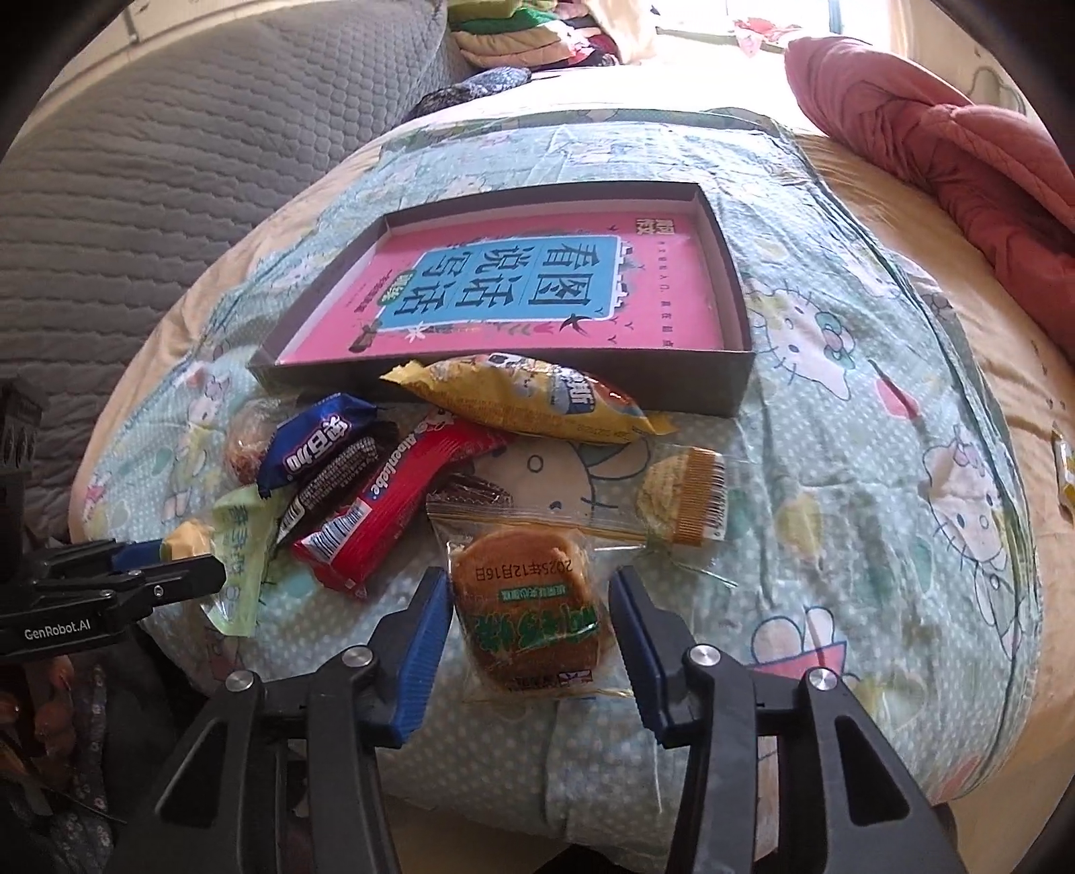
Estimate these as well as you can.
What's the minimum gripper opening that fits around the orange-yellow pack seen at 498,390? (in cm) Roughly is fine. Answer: Approximately 3 cm.
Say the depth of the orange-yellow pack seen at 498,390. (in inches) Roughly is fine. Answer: Approximately 6 in.
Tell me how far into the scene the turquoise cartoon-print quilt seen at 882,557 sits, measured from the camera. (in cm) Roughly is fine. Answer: Approximately 12 cm.
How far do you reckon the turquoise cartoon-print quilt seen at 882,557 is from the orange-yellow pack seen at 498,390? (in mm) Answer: Approximately 176 mm.
